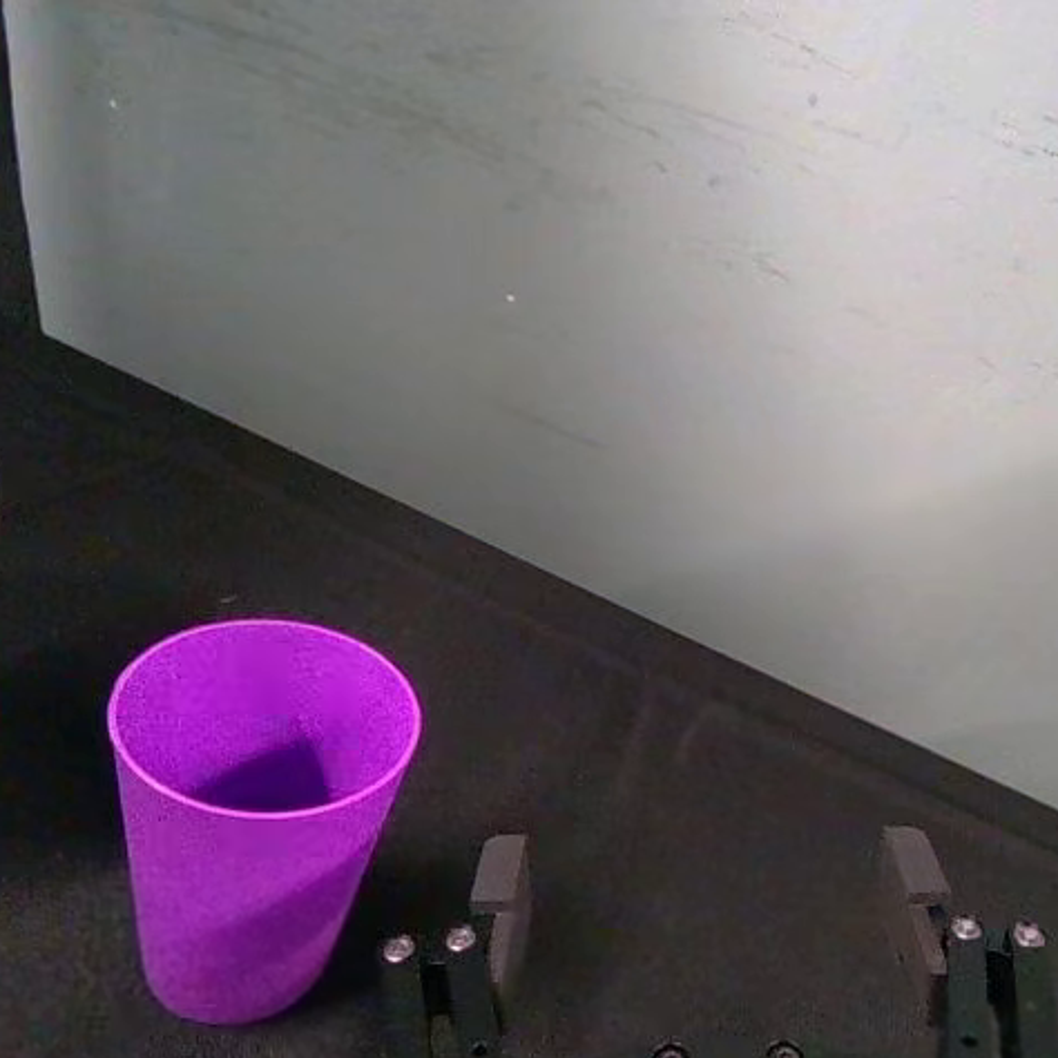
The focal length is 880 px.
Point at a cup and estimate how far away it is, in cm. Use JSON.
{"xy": [260, 818], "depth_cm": 16.6}
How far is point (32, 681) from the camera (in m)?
0.297
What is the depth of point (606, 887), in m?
0.301
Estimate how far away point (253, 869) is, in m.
0.176
